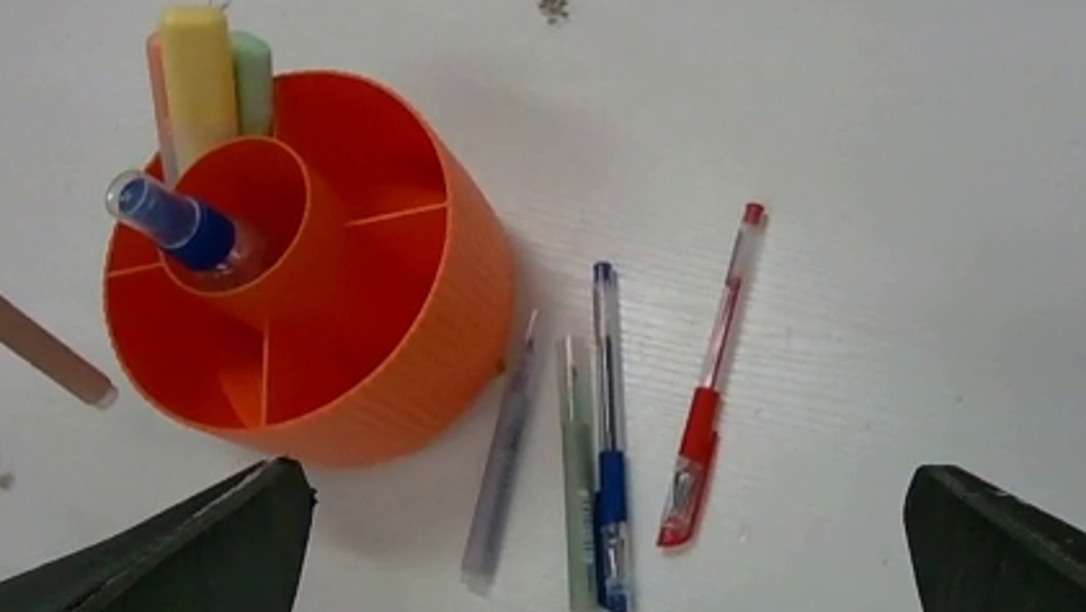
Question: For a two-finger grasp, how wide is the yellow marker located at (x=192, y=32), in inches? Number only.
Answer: 1.0

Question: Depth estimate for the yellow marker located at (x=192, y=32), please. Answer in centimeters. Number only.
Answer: 35.6

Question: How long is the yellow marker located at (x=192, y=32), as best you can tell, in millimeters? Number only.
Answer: 52

